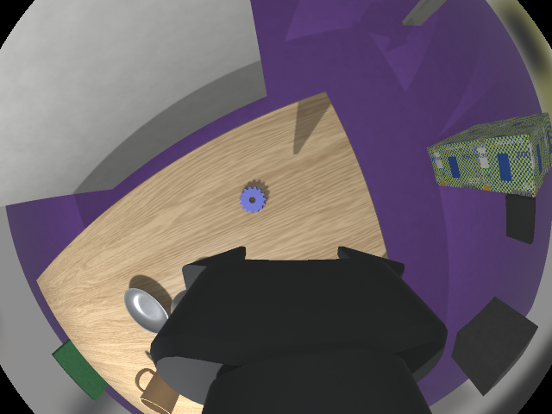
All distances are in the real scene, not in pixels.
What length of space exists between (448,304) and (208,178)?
1.863m

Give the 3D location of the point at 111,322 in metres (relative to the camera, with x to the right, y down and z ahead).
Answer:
(-0.369, 0.259, 0.281)

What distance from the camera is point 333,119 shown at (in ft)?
0.716

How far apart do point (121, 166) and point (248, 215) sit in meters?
0.919

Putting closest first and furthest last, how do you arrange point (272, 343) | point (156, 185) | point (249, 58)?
point (272, 343) < point (156, 185) < point (249, 58)

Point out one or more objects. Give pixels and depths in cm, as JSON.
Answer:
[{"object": "gear", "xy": [256, 196], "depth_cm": 22.6}, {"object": "mug", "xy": [158, 392], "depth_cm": 22.6}, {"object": "bowl", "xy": [145, 310], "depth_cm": 26.3}]

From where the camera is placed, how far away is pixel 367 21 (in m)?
0.754

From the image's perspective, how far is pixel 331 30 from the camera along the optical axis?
783 millimetres

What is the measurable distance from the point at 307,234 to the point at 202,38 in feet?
1.637

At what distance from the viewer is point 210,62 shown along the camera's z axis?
44.4cm

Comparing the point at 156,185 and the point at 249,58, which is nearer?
the point at 156,185

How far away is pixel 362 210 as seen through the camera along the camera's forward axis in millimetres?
234

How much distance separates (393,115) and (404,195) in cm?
43.9

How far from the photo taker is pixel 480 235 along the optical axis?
936mm

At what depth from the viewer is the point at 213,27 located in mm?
309

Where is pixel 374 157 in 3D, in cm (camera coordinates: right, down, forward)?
(49.7, -25.0, 89.1)

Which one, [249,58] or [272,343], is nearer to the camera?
[272,343]

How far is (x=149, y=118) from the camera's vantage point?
0.557m
